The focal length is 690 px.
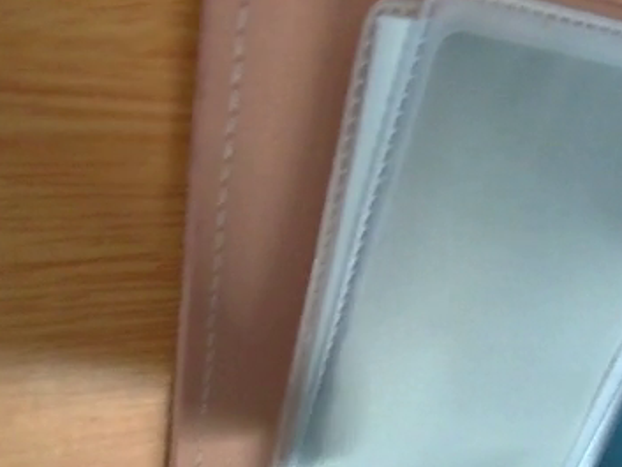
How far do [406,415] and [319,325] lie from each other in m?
0.024

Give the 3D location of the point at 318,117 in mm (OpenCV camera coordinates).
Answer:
(1, -14, 87)

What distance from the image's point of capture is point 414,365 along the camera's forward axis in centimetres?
9.8

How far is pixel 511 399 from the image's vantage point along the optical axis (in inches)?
4.29

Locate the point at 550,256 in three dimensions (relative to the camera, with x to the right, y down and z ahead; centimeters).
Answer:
(3.4, 0.3, 9.8)

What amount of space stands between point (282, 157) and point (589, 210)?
4.4 centimetres

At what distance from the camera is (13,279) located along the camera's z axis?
0.276 ft

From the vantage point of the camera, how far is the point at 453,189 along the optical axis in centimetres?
8.7

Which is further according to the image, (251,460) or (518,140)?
(251,460)

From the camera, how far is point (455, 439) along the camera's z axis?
4.29 inches

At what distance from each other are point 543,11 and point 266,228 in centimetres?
4.3

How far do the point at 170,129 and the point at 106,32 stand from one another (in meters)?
0.013

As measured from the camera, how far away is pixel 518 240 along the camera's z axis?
0.094 metres

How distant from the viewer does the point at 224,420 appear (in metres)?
0.104

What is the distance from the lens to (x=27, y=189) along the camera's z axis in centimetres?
8.0

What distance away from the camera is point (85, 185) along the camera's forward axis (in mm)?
82

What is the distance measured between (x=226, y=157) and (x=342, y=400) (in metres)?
0.038

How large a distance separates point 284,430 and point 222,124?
4.4cm

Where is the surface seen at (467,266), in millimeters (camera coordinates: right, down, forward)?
(21, 5, 93)

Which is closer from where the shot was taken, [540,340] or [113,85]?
[113,85]

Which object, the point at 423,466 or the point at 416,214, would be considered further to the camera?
the point at 423,466
